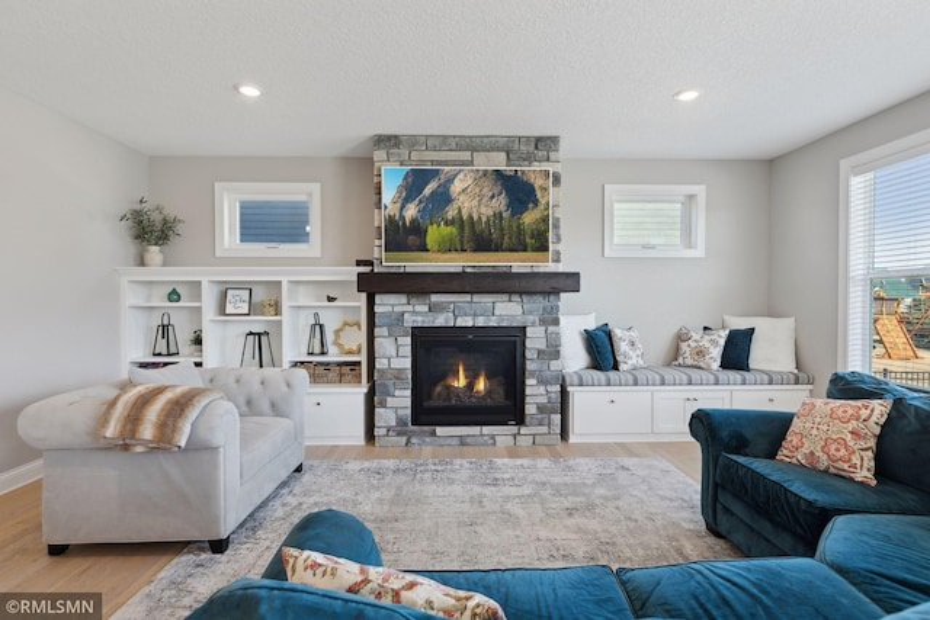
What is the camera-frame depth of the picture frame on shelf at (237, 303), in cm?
422.3
